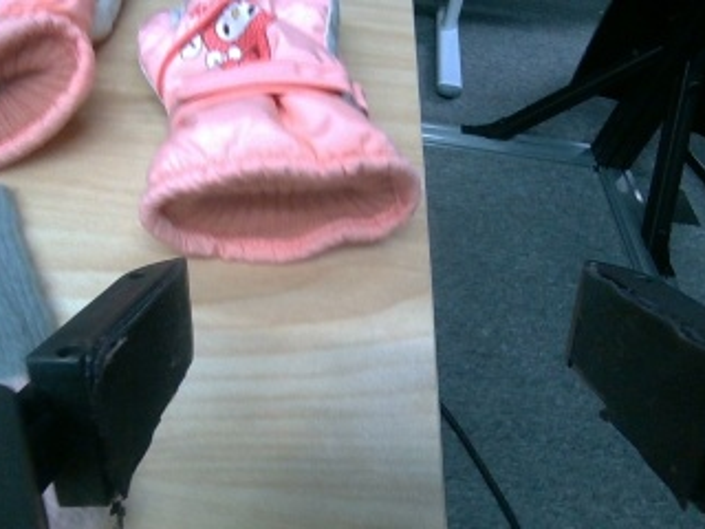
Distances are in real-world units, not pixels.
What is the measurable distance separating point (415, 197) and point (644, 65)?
1147 millimetres

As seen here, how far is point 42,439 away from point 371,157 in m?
0.12

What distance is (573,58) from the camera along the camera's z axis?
5.223 feet

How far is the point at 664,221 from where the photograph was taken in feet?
3.40

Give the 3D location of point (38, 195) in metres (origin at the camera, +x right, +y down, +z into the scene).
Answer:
(-0.132, -0.029, 0.195)

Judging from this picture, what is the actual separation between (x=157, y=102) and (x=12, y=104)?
67 mm

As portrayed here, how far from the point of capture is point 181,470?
138 mm

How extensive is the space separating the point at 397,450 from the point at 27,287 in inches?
5.49

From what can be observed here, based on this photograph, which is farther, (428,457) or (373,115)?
(373,115)

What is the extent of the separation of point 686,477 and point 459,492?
2.448 ft

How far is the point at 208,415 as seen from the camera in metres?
0.15

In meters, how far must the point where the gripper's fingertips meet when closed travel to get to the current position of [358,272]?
0.08

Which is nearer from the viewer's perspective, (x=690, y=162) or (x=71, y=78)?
(x=71, y=78)

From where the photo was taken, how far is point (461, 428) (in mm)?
788

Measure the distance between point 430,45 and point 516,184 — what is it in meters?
0.64

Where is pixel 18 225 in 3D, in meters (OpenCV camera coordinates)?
(-0.130, -0.015, 0.180)

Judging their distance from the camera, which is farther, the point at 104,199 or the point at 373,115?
the point at 373,115

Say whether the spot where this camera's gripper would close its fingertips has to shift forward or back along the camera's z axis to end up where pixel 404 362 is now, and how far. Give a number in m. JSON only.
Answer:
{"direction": "forward", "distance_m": 0.056}

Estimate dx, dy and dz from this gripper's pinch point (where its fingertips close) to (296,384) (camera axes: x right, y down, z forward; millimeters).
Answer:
(-23, 34, 46)

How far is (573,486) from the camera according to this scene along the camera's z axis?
0.76 m

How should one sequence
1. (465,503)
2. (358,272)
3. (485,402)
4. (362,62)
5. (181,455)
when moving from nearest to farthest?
(181,455)
(358,272)
(362,62)
(465,503)
(485,402)

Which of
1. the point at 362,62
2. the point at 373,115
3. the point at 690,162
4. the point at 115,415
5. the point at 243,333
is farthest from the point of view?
the point at 690,162

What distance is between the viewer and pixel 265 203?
0.18 metres

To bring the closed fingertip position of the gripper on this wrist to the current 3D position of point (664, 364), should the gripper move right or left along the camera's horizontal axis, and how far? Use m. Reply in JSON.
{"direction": "right", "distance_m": 0.043}

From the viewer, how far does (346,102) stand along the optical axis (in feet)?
0.58

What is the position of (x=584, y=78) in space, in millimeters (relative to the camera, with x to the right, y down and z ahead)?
(541, -434, 1134)

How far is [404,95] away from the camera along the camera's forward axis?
0.893ft
